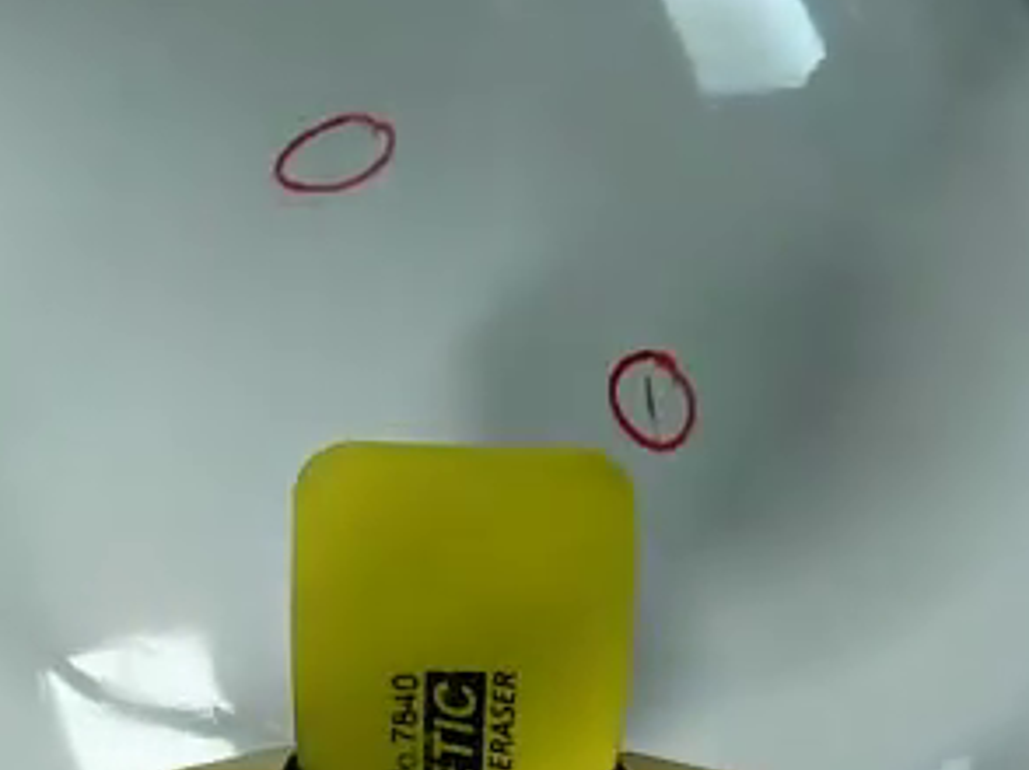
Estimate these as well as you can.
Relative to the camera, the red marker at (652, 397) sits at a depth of 8 inches.
